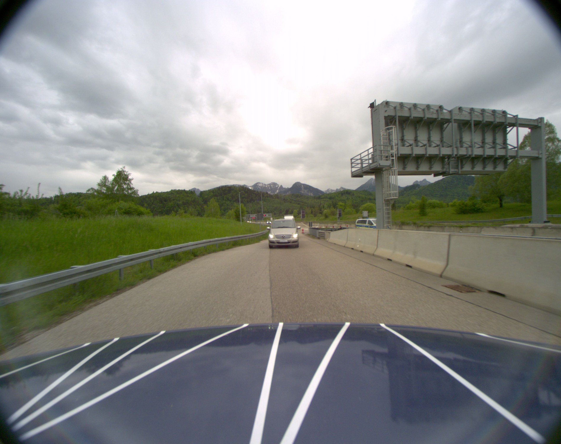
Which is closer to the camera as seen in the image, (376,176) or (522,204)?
(376,176)

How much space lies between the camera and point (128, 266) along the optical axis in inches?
218

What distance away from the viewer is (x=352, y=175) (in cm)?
1402

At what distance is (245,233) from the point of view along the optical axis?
74.5 feet

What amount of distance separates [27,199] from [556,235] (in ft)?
117

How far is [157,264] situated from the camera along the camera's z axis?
26.7 feet

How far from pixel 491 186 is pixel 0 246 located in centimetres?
6613

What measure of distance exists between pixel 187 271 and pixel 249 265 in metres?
2.30

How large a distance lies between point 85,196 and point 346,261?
62442mm

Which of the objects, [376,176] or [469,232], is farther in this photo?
[469,232]

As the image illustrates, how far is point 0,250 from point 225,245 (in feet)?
29.5

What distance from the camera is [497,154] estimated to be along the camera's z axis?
14.7 meters

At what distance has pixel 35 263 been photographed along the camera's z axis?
507cm

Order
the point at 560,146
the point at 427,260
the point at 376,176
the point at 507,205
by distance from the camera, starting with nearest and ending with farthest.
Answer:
the point at 427,260 → the point at 376,176 → the point at 560,146 → the point at 507,205

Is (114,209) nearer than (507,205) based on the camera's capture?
Yes

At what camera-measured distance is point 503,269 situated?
12.8ft

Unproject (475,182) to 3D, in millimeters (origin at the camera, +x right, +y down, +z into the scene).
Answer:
(45148, -9796, 45785)

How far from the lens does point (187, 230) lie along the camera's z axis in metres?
15.8

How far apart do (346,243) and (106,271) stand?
11.1 m

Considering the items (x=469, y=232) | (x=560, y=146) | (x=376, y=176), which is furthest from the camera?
(x=560, y=146)

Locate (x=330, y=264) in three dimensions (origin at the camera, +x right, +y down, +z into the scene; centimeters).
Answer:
(190, 158, 770)

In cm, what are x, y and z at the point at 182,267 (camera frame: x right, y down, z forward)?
(-391, 171, 775)

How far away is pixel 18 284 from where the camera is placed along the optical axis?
15.0 ft
